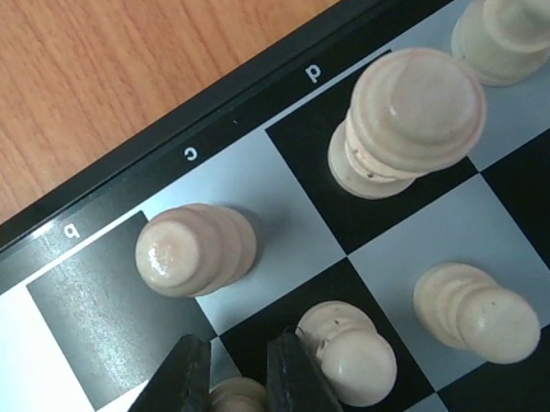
quick q: point (17, 27) farther from cam than point (269, 206)? Yes or no?

yes

From the camera's point of view, is point (439, 321) or point (262, 28) farther away?

point (262, 28)

Range to point (532, 62)? A rough figure will do.

4 in

Need depth of point (345, 15) from the camera. A rough figure will do.

4 in

Estimate the camera's range to point (348, 52). A rough figure will do.

4 in

Taking depth into account, what's the distance between point (348, 52) and point (439, 321)? A rough figure will do.

2 in

